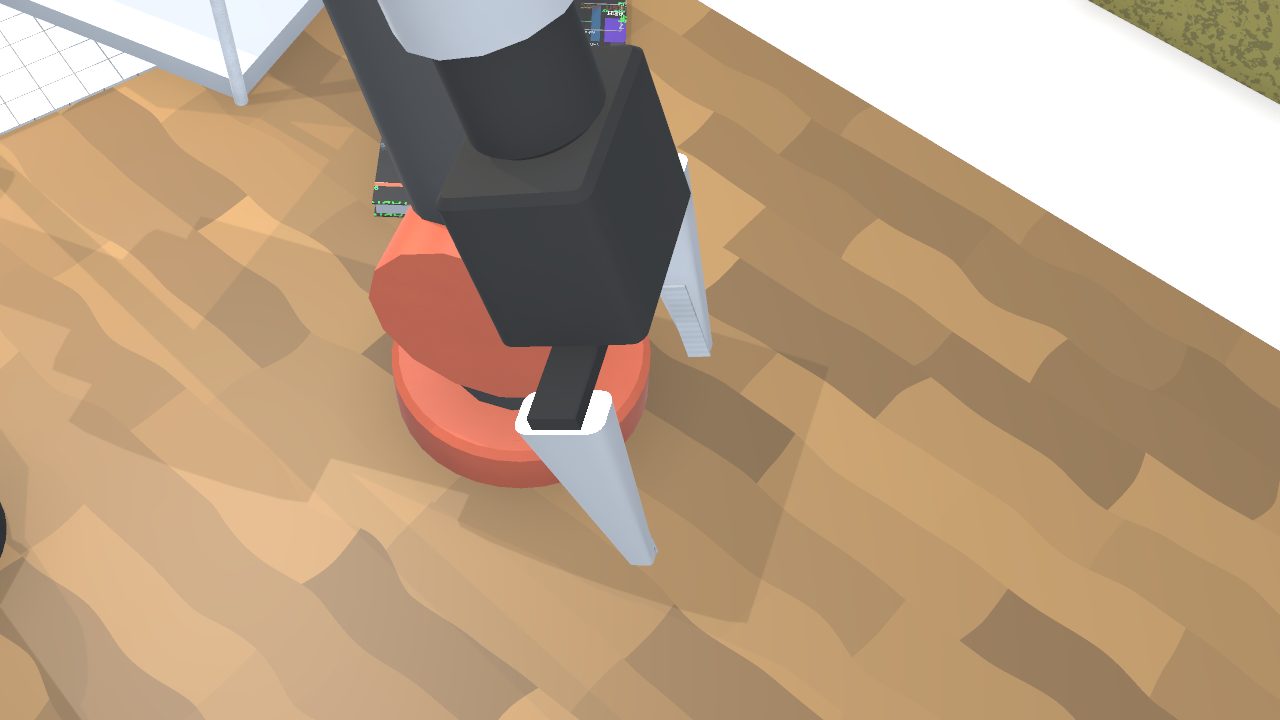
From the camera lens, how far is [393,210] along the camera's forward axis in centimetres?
93.1

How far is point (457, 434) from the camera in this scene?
2.649ft

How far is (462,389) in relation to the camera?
82.3 centimetres

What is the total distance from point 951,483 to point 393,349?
30.8cm

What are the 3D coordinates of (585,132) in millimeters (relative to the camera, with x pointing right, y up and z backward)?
(-15, 62, -425)

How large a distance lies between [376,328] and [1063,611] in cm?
40.3

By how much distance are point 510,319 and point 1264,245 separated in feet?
4.944

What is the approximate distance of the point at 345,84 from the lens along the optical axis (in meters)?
0.994

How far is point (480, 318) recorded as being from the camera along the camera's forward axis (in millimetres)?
725

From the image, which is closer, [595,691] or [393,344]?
[595,691]

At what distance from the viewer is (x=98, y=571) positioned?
0.794 metres

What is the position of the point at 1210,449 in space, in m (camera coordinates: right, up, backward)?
(0.313, -0.049, -0.861)

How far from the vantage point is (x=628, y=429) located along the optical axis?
2.751 ft

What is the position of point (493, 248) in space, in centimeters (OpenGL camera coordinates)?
(-4.0, 3.0, -42.9)

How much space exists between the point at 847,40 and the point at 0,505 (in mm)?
1345

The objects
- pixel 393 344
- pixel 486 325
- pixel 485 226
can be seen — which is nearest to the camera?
pixel 485 226

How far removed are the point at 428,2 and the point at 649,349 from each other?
0.478 meters

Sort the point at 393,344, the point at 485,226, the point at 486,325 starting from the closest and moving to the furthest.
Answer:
the point at 485,226
the point at 486,325
the point at 393,344

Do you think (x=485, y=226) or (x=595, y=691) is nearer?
(x=485, y=226)

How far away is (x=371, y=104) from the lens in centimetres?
66.8

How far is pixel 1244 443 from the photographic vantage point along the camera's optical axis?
2.835ft

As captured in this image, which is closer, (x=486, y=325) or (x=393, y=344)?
(x=486, y=325)

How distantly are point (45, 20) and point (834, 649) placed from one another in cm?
64.5
